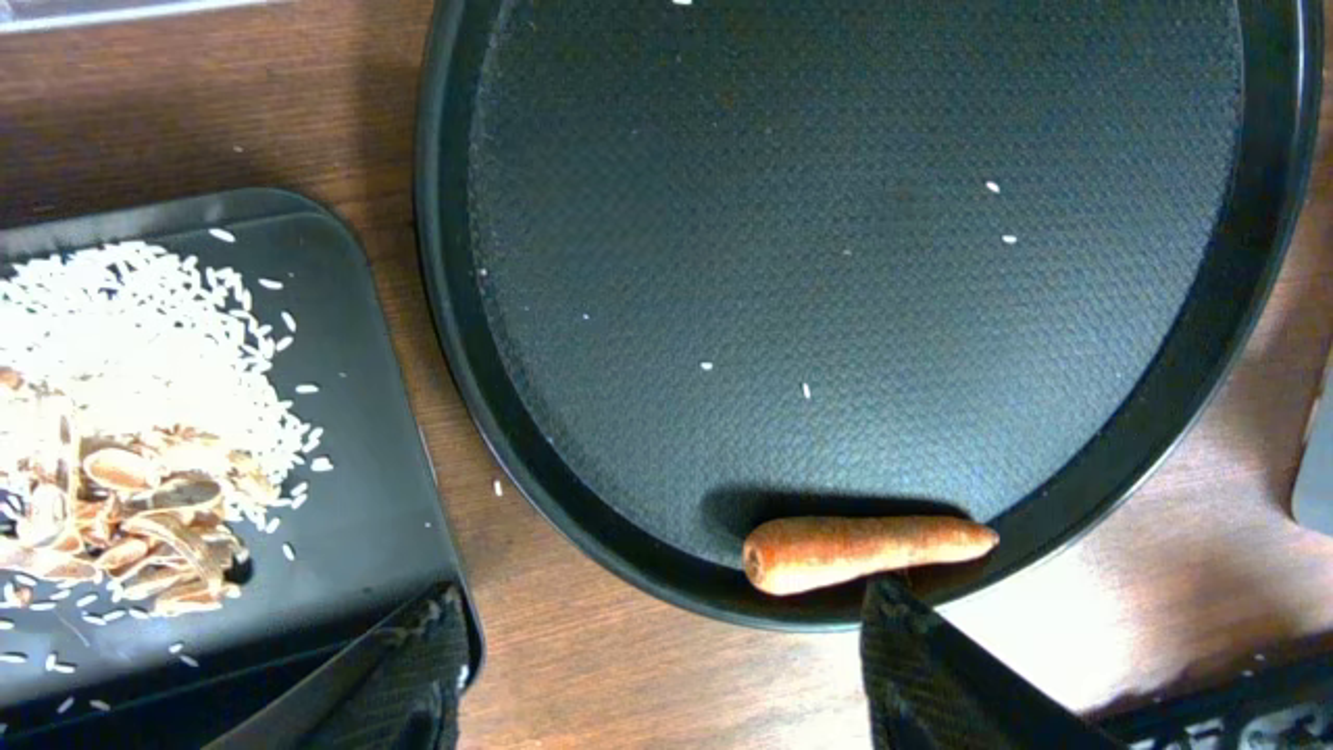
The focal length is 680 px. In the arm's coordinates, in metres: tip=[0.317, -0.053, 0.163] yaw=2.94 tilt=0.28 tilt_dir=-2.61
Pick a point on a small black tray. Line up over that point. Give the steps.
Small black tray: pixel (367, 532)
Spot straight below the gripper: (571, 346)
Offset right in the picture ≈ -0.081 m
Offset up in the picture ≈ -0.071 m
Picture right, in the arm's axes = (cos(yaw), sin(yaw)) = (cos(2.94), sin(2.94)) = (-0.980, 0.200)
Picture up, in the arm's axes = (-sin(yaw), cos(yaw)) = (-0.200, -0.980)
Move = offset right × picture right + offset up × picture up = -0.081 × (-0.980, 0.200) + (-0.071) × (-0.200, -0.980) = (0.094, 0.053) m
Target = tip + move = (0.317, -0.053) + (0.094, 0.053) = (0.411, 0.000) m
Length of the move = √(0.094² + 0.053²) = 0.108 m
Lined up before moving (within 0.02 m)? 0.108 ≥ 0.02, so no
